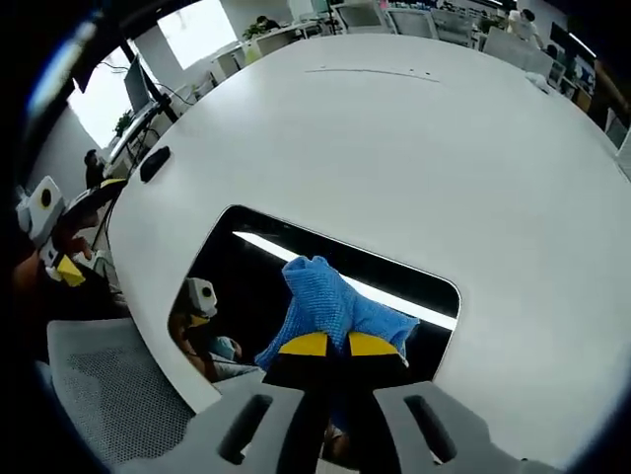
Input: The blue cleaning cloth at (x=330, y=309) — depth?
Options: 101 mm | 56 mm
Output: 101 mm
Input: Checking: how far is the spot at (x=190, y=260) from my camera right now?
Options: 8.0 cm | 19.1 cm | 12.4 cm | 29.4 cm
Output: 19.1 cm
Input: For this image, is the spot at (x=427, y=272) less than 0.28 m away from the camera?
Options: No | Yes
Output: Yes
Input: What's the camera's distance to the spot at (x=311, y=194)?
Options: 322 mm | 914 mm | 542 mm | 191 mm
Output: 191 mm
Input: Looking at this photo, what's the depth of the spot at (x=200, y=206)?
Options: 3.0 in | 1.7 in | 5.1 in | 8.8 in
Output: 8.8 in
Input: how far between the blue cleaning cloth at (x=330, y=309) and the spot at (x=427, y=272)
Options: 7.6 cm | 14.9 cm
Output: 7.6 cm
